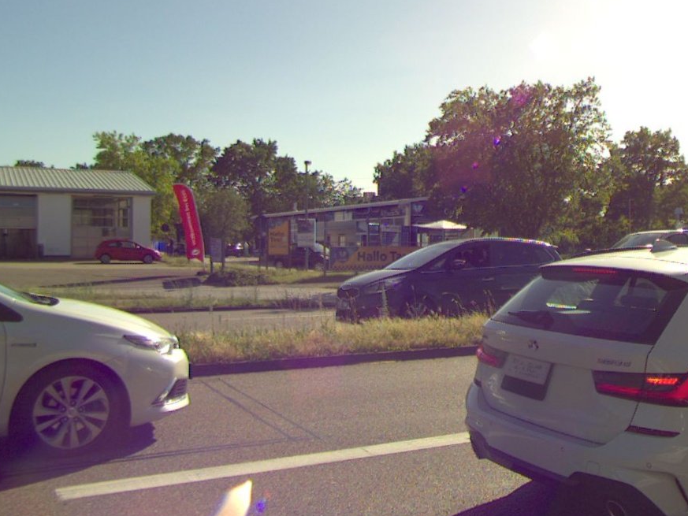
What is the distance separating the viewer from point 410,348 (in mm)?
9789

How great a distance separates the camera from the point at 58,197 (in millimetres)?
54471

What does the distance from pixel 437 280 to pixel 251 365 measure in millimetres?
4614

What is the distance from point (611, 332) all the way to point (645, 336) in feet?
0.62

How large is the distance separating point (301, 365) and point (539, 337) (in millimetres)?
5553

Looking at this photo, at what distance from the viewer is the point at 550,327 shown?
143 inches

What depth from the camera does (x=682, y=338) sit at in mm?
3304

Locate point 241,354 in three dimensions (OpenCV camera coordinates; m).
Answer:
(-1.12, 1.05, 8.95)

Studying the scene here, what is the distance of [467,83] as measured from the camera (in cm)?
3082

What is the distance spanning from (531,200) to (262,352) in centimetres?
2392

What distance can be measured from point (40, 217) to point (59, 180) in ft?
8.85

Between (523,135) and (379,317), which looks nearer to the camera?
(379,317)

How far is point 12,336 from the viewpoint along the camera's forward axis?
5.31 metres

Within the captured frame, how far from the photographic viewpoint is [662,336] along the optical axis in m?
3.30

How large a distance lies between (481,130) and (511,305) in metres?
28.6

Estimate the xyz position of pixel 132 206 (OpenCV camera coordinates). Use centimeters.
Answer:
(-1468, -356, 5646)

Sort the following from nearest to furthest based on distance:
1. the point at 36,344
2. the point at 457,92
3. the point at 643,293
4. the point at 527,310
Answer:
the point at 643,293 < the point at 527,310 < the point at 36,344 < the point at 457,92

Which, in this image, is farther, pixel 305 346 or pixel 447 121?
pixel 447 121

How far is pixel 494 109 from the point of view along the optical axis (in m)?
34.7

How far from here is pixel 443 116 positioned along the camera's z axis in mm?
30767

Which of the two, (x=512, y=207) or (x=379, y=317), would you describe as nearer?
(x=379, y=317)

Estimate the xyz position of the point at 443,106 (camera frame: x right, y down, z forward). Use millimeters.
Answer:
(4330, -6263, 33063)

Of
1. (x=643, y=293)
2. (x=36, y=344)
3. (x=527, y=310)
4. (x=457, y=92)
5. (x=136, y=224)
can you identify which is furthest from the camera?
(x=136, y=224)
